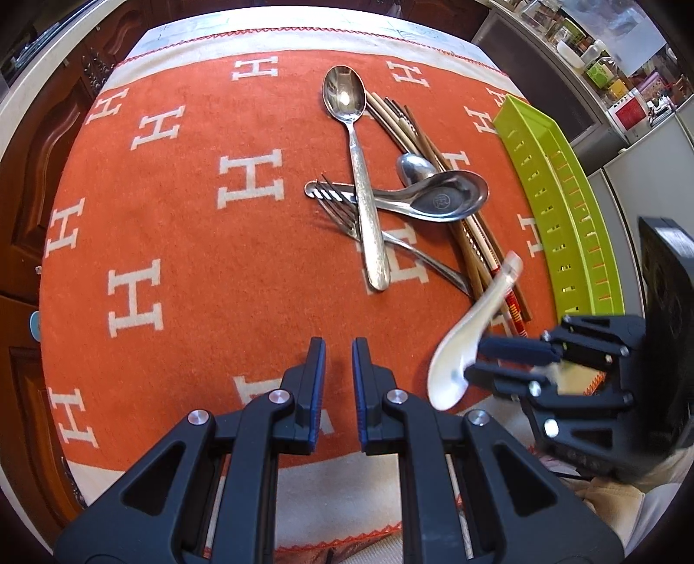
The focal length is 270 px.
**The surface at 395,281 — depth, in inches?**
Roughly 6.7 inches

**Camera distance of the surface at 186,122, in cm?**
Roughly 17.0 centimeters

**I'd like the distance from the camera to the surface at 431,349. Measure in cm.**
Roughly 16.3 centimeters

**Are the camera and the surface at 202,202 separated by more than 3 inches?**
Yes

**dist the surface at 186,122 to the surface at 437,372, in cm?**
Roughly 26.6 centimeters

